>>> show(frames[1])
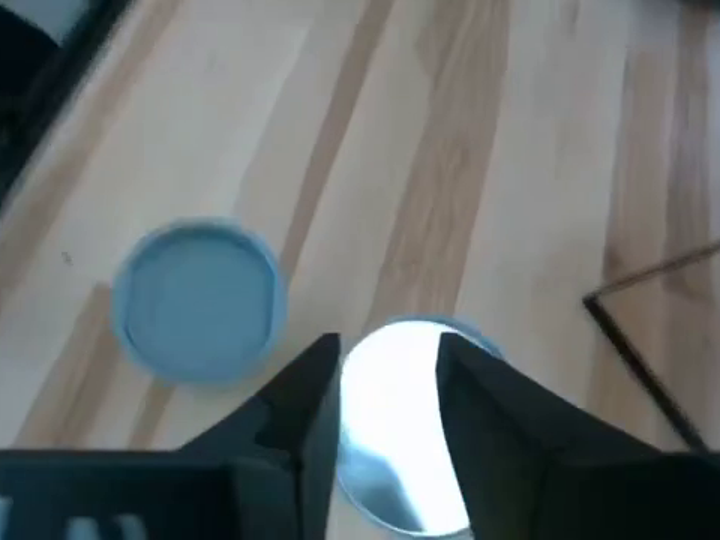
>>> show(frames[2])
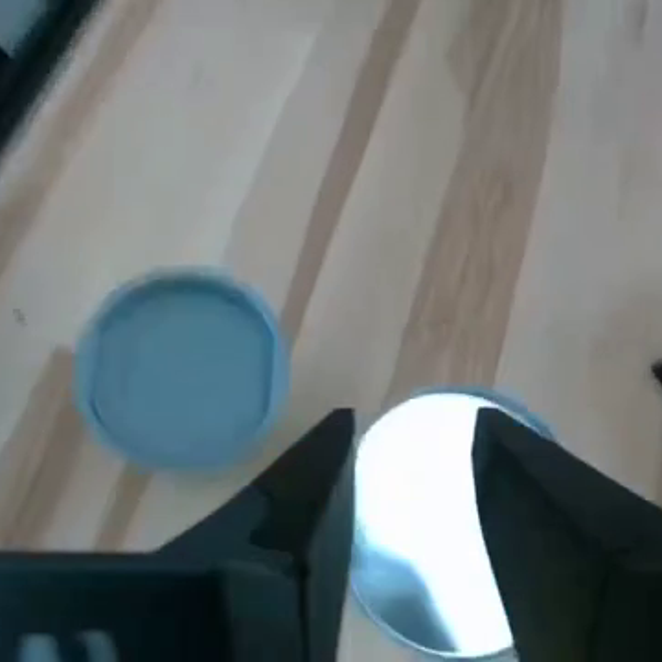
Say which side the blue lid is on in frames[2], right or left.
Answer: left
